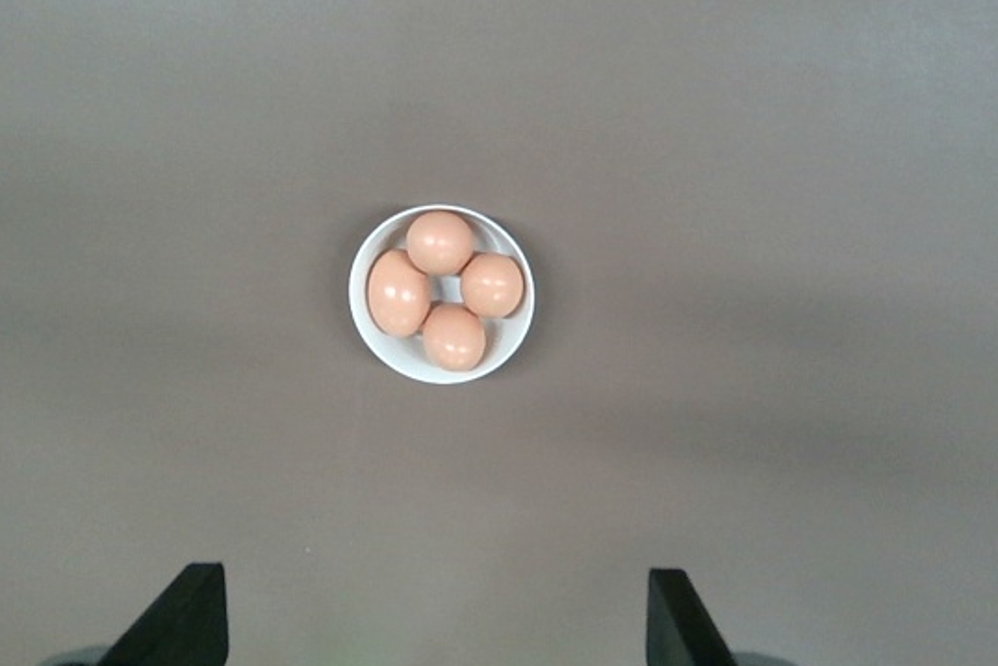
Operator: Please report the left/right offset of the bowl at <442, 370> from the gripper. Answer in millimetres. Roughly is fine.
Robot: Left 19 mm
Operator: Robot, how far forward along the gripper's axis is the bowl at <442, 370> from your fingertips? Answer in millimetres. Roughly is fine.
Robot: 323 mm
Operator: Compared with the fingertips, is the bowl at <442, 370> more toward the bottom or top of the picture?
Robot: Top
